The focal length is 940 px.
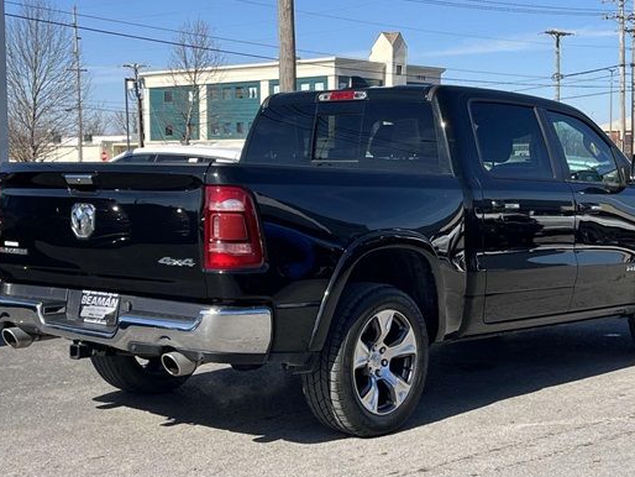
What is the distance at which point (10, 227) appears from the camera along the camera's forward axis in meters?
5.48

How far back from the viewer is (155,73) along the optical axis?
73.8 meters

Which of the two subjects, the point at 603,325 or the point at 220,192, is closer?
the point at 220,192

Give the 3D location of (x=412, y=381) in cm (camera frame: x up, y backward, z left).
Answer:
(-83, -549, -55)

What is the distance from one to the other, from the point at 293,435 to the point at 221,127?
69.2m

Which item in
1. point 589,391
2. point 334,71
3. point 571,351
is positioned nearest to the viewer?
point 589,391

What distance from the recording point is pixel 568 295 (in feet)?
21.4

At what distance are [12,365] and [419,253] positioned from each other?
358 centimetres

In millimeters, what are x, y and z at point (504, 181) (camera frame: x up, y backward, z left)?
(373, -6074, -1215)

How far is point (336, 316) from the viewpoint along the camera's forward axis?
511 cm

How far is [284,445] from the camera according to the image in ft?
17.1

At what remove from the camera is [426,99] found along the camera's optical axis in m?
6.04

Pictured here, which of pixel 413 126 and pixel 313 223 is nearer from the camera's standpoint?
pixel 313 223

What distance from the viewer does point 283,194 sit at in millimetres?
4747

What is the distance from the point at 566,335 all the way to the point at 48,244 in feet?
17.3

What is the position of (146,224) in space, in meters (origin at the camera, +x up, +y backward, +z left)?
(0.07, -4.78, 0.86)

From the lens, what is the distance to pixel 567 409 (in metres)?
5.98

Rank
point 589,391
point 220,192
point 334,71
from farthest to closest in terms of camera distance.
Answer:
point 334,71 → point 589,391 → point 220,192

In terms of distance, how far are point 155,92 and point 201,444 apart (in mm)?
72704

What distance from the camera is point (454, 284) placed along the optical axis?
5.65 m

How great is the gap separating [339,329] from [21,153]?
3926 centimetres

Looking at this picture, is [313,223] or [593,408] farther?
[593,408]

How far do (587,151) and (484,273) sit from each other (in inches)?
70.6
